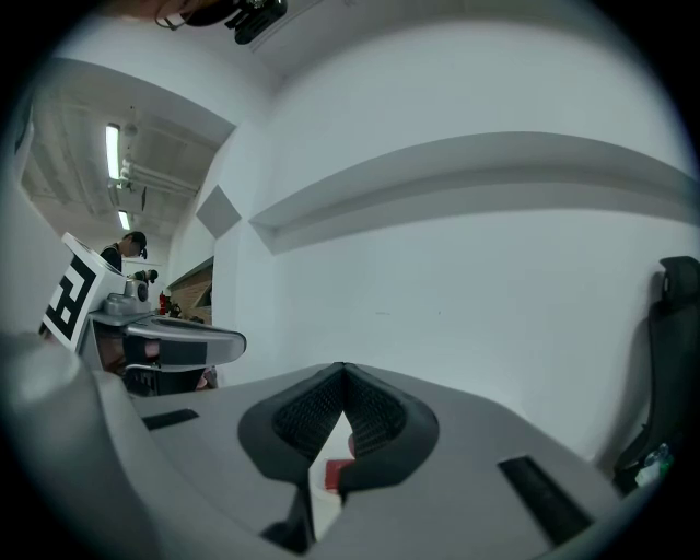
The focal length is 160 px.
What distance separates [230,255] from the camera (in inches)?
27.64

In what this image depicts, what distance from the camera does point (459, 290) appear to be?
1.359 ft

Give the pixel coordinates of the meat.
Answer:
(337, 473)

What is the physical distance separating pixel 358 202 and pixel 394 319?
1.452ft

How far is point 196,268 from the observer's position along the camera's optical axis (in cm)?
120.1

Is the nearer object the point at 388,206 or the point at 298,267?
the point at 388,206

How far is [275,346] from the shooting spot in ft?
2.48

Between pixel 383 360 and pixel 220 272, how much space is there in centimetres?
89.4

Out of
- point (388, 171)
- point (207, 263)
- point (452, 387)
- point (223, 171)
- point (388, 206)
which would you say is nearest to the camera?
point (452, 387)

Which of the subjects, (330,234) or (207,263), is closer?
(330,234)

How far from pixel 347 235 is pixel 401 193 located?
247 millimetres

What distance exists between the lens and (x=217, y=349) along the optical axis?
0.12 m

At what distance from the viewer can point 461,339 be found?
1.311 feet

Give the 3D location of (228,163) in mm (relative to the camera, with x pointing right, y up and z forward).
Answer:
(-610, 583, 610)

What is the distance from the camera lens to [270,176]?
64.5 centimetres

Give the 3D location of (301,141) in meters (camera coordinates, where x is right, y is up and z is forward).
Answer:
(-0.210, 0.594, 0.571)

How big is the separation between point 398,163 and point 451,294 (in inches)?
16.25

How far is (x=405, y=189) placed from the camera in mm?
511
